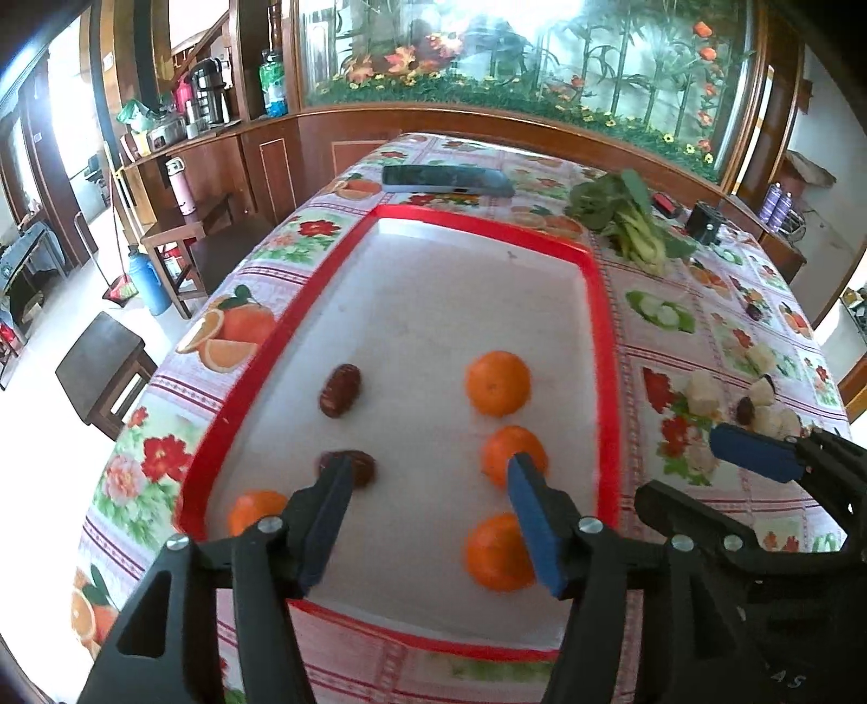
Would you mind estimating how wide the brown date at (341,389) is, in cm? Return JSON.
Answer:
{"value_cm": 1.8}
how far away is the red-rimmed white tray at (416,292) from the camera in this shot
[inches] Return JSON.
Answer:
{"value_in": 9.6}
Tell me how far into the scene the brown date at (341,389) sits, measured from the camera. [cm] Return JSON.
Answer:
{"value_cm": 17.2}
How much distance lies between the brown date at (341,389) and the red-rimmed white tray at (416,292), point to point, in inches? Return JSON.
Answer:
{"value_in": 4.2}
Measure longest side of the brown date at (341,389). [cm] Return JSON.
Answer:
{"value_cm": 3.1}
